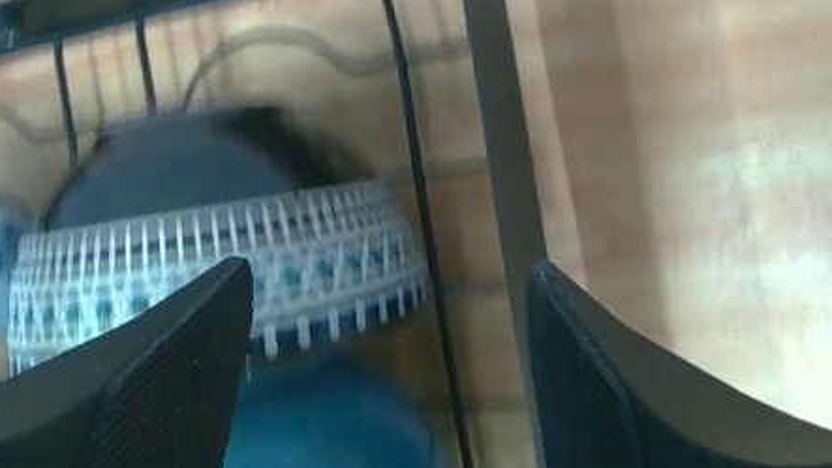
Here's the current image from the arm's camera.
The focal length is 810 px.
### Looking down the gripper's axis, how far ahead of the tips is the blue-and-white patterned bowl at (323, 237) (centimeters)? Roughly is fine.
4 centimeters

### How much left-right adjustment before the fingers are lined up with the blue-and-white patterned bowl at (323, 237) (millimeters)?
left by 19 millimeters

